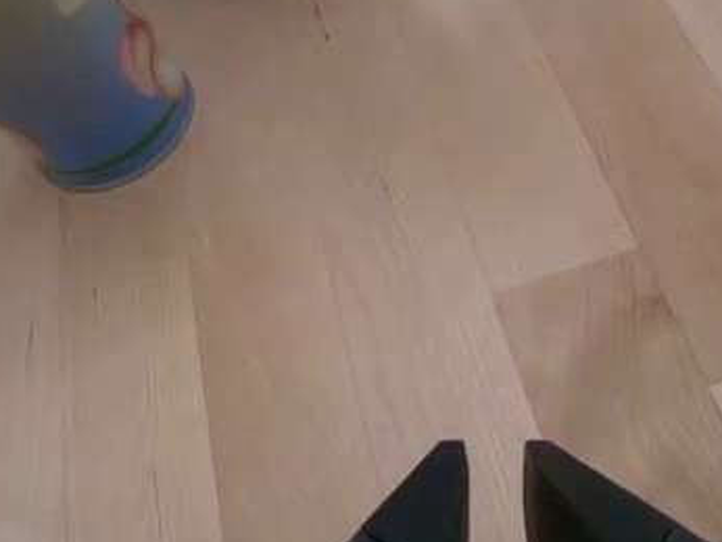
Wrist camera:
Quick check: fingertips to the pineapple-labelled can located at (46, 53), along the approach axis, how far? Close to 12.7cm.
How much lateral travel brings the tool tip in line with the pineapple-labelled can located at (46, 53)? From here, 13.1cm to the left.
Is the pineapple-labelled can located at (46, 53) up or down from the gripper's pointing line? Go up.
